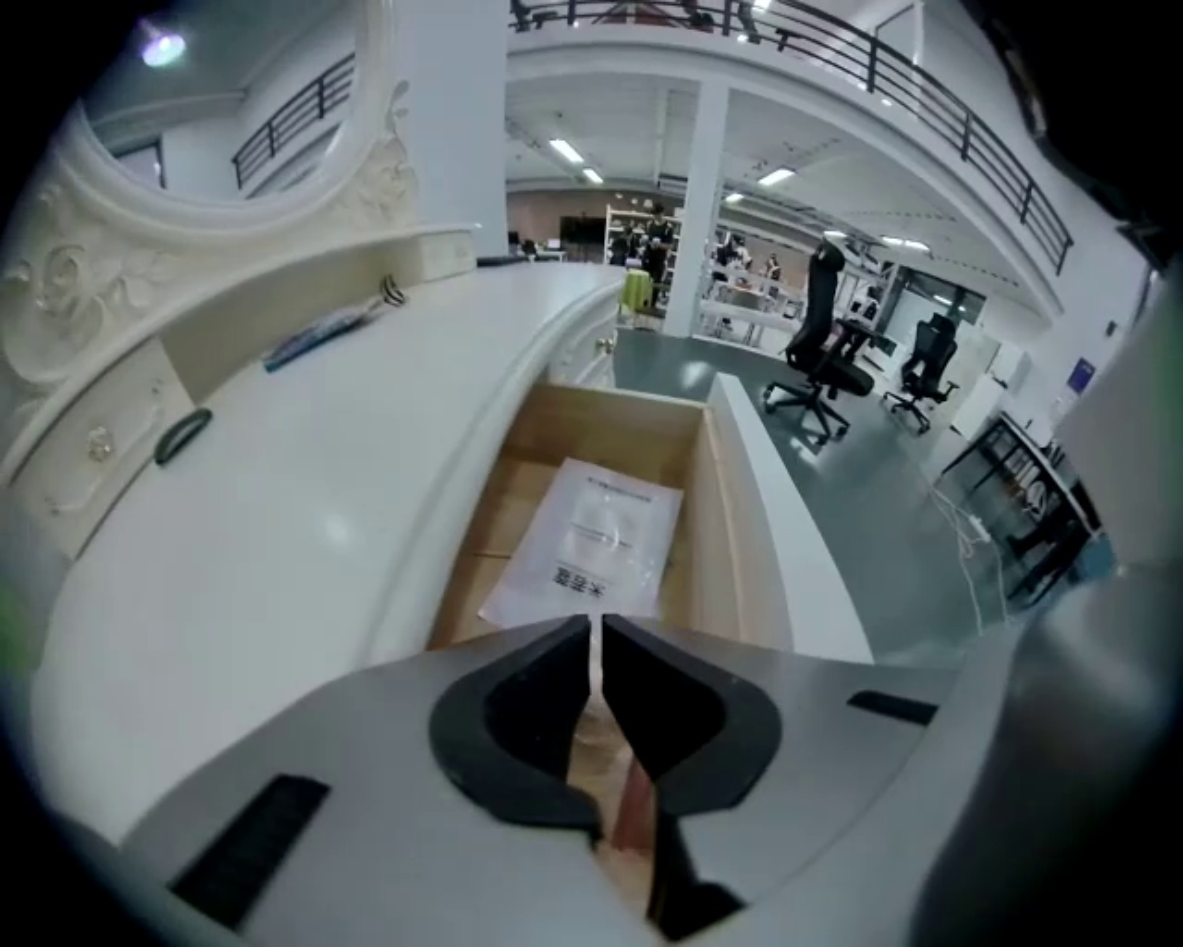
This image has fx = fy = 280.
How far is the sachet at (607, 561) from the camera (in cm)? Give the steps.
Actual size ~ 10.8 cm
Opposite edges: (522, 540), (661, 575)
Size in the image = sqrt((661 - 522)**2 + (575 - 540)**2) = 143 px
Distance from the camera = focal length * actual size / size in the image = 280 * 10.8 / 143 = 21.1 cm
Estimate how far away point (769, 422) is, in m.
1.551
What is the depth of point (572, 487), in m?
0.246
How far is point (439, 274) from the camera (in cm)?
38.1
